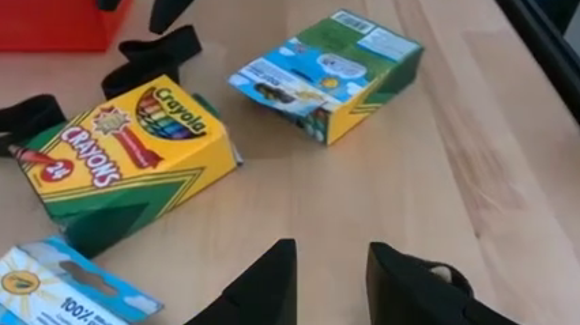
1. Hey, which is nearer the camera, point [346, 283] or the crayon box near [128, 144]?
point [346, 283]
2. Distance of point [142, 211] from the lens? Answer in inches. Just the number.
8.9
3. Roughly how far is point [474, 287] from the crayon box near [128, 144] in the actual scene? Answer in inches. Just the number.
7.2
